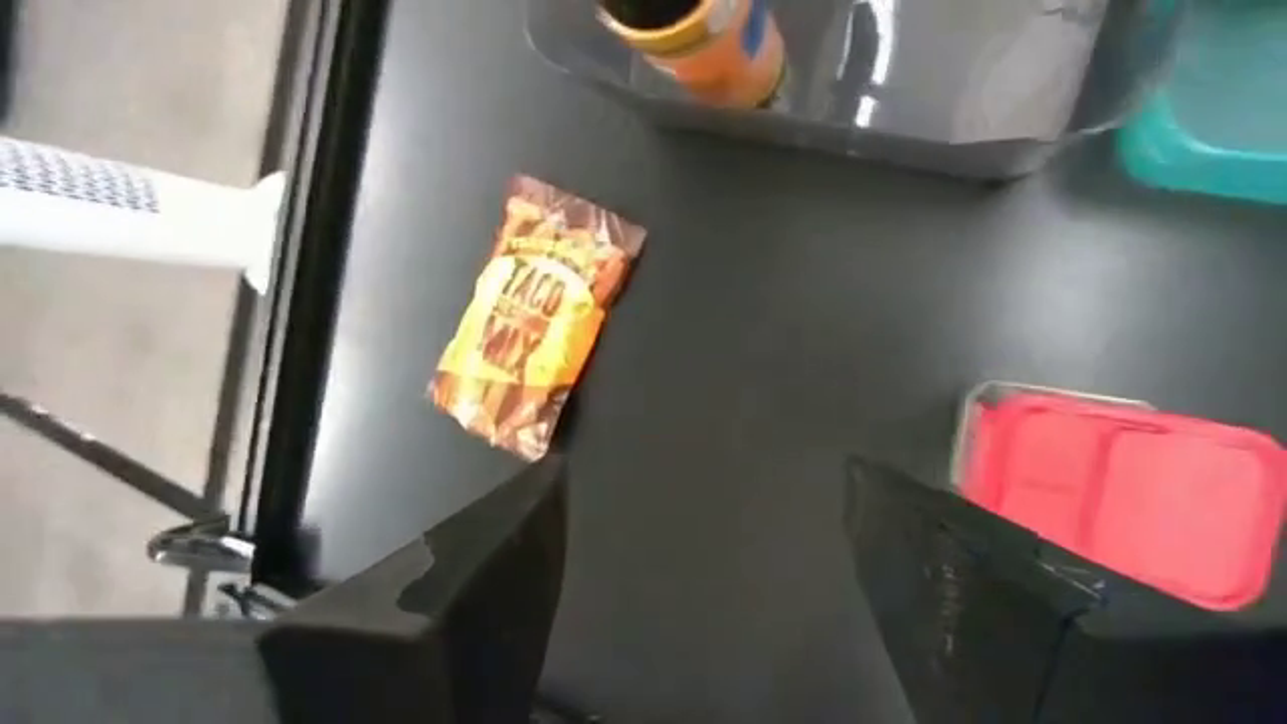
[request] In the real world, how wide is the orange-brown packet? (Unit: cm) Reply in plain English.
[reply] It measures about 6.7 centimetres.
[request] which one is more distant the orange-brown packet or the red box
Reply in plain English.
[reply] Farther: the orange-brown packet
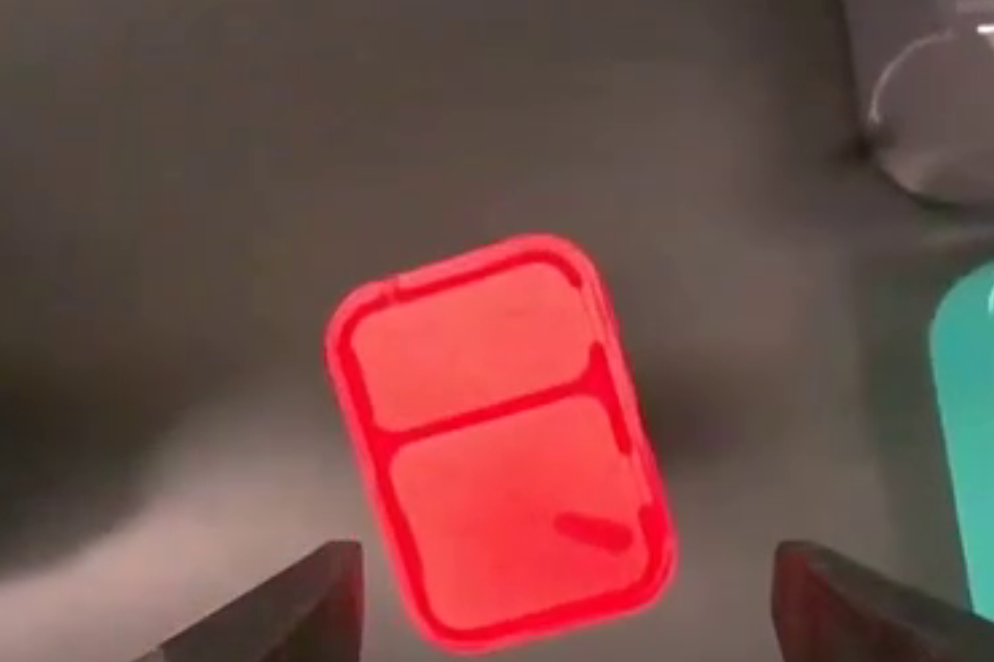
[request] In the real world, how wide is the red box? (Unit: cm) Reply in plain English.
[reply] It measures about 4.8 centimetres.
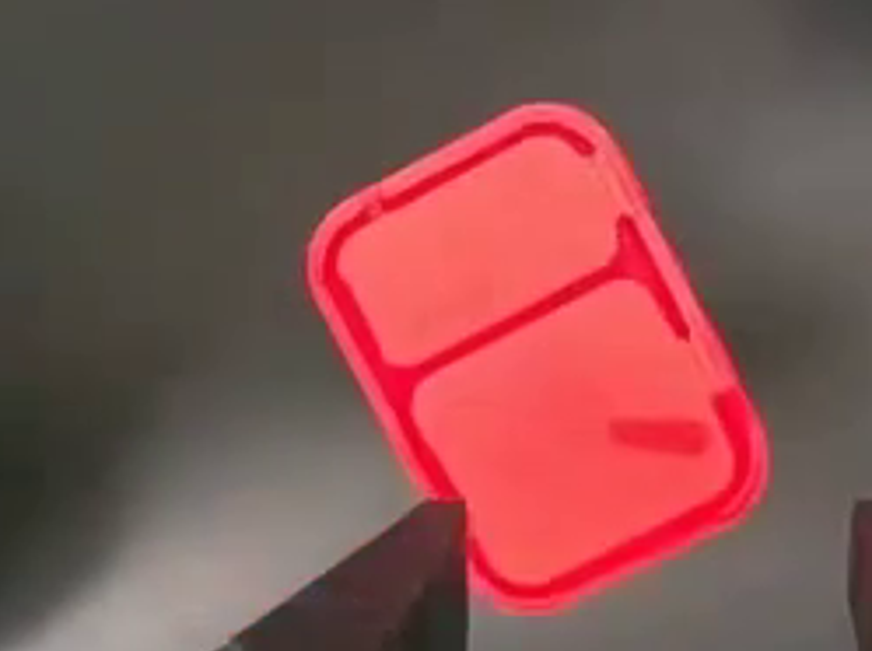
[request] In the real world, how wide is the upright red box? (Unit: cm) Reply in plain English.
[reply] It measures about 4.7 centimetres.
